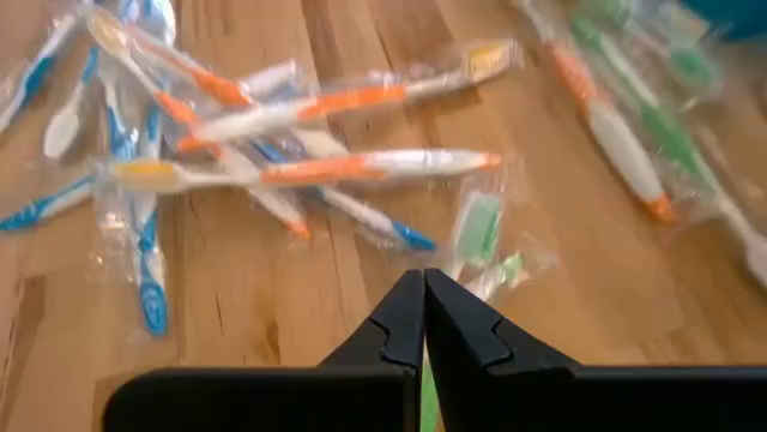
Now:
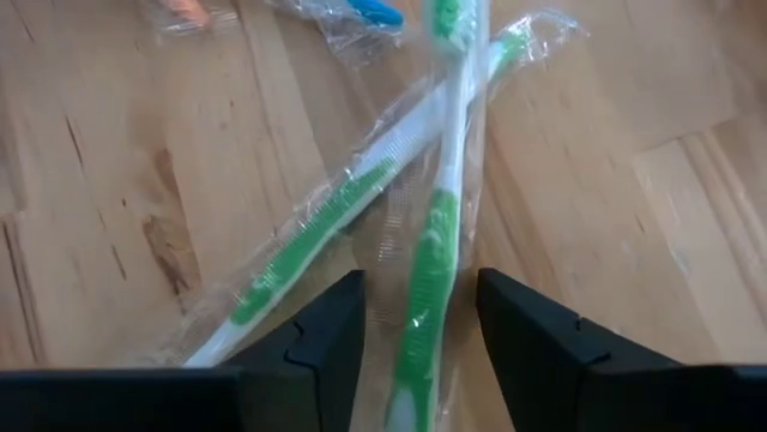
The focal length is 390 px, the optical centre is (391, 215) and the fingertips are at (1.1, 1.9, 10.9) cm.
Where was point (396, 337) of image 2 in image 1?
out of view
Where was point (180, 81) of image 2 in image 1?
[290, 277]
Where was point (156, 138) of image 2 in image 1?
[269, 315]
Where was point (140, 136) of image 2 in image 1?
[260, 312]
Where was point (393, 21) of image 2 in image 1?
[429, 249]
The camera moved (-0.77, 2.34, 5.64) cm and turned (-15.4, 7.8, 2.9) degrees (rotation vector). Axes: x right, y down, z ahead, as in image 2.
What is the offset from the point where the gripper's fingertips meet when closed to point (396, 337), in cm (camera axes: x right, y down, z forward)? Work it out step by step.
Same point in image 1: out of view, so can't triangulate
Depth by eye ≈ 10.2 cm
Right of the camera = (x - centre x) * depth / focal length = (396 - 391) * 10.2 / 390 = 0.1 cm
Down from the camera = (y - centre y) * depth / focal length = (337 - 215) * 10.2 / 390 = 3.2 cm
Offset = (right, down, depth) - fingertips = (0.1, 3.2, 10.2) - (1.1, 1.9, 10.9) = (-1.0, 1.3, -0.7) cm
Between the fingers? maybe
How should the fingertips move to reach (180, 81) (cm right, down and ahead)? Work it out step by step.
Same point in image 1: (290, 277)
Lens distortion: small
With the camera's turn undone = (290, 277) rotated by (15.4, -7.8, -2.9) degrees = (233, 178)
Parallax in y = 178 - 81 = 97 px
Pixels from centre = 178 - 215 = -37 px
Depth = (focal length * move down - pixels from centre * move ahead) / parallax = (390 * 2.34 - (-37) * 5.64) / 97 = (912.6 - (-208.68)) / 97 = 1121.28 / 97 = 11.6 cm
Right of the camera = (x - centre x) * depth / focal length = (180 - 391) * 11.6 / 390 = -6.3 cm
Down from the camera = (y - centre y) * depth / focal length = (81 - 215) * 11.6 / 390 = -4.0 cm
Offset = (right, down, depth) - fingertips = (-6.3, -4.0, 11.6) - (1.1, 1.9, 10.9) = (-7.4, -5.9, 0.7) cm
Between the fingers? no
